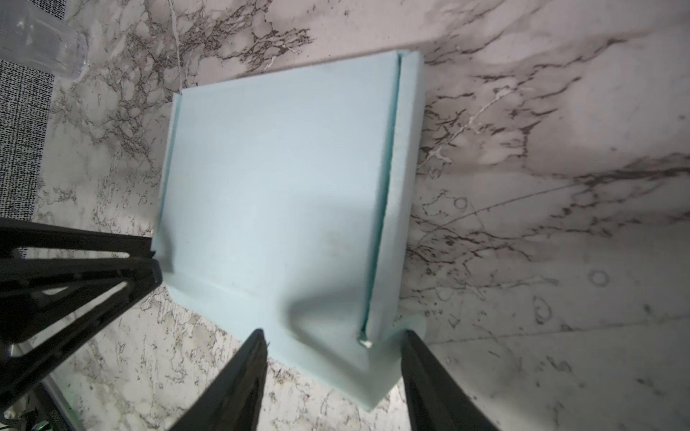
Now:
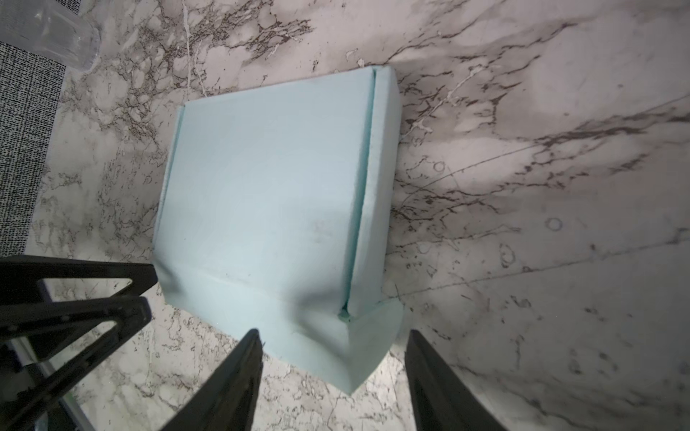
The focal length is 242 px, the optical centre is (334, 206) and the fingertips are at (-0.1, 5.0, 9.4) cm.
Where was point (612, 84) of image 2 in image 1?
[671, 115]
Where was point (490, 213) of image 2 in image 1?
[522, 261]
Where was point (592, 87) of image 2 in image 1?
[645, 117]
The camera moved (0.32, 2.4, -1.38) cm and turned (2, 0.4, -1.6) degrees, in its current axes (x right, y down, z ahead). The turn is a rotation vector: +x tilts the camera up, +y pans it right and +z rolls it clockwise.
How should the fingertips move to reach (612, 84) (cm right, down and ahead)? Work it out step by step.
Match in image 1: (671, 115)
Lens distortion: small
Without the rotation = (671, 115) rotated by (-2, -0.4, 1.6) degrees = (664, 135)
Disparity in x = 664 − 612 = 52 px
Pixels from centre = 664 − 334 = 330 px
Depth = (focal length × move right − pixels from centre × move ahead) / disparity = (242 × 0.32 − 330 × (-1.38)) / 52 = (77.44 − (-455.4)) / 52 = 532.84 / 52 = 10.2 cm
Right of the camera ≈ 11.7 cm
Down from the camera ≈ -4.8 cm
Offset = (right, down, depth) − fingertips = (11.7, -4.8, 10.2) − (-0.1, 5.0, 9.4) = (11.8, -9.8, 0.8) cm
Between the fingers? no
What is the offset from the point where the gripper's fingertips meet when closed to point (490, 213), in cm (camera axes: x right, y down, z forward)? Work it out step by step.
Match in image 1: (522, 261)
Lens distortion: small
Without the rotation = (522, 261) rotated by (-2, -0.4, 1.6) degrees = (519, 275)
Disparity in y = 275 − 213 = 62 px
Pixels from centre = 275 − 206 = 69 px
Depth = (focal length × move down − pixels from centre × move ahead) / disparity = (242 × 2.4 − 69 × (-1.38)) / 62 = (580.8 − (-95.22)) / 62 = 676.02 / 62 = 10.9 cm
Right of the camera = (x − centre x) × depth / focal length = (490 − 334) × 10.9 / 242 = 7.0 cm
Down from the camera = (y − centre y) × depth / focal length = (213 − 206) × 10.9 / 242 = 0.3 cm
Offset = (right, down, depth) − fingertips = (7.0, 0.3, 10.9) − (-0.1, 5.0, 9.4) = (7.1, -4.7, 1.5) cm
Between the fingers? no
